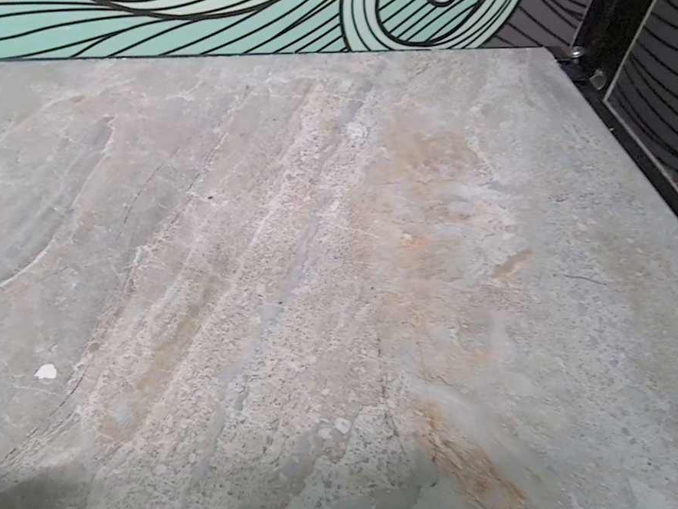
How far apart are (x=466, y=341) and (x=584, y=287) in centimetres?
7.0

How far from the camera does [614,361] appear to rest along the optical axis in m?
0.23

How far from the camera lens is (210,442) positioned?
186 millimetres

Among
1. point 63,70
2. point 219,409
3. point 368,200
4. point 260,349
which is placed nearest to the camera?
point 219,409

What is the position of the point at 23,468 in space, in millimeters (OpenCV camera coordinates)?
(-115, 73, 170)

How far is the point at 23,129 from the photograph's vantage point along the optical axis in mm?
306

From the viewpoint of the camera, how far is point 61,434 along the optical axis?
18.0cm

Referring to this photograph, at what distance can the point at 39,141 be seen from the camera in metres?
0.30

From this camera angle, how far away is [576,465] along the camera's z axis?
0.20 meters

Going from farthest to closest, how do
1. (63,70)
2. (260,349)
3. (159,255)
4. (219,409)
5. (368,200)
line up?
(63,70)
(368,200)
(159,255)
(260,349)
(219,409)

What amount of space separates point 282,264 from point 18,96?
8.93 inches

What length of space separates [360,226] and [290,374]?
93 millimetres

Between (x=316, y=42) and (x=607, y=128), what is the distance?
22.0 centimetres

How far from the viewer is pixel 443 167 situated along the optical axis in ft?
1.04

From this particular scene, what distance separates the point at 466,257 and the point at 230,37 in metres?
0.27

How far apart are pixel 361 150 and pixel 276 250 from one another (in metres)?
0.10

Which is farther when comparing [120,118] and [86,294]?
[120,118]

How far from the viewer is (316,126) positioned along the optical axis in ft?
1.10

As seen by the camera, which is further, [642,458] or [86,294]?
[86,294]

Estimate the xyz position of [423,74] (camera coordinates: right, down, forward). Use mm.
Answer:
(56, -116, 388)

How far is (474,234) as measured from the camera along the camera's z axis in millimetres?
280

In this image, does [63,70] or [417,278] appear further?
[63,70]

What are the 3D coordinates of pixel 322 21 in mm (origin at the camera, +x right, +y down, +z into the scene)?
(-16, -171, 429)
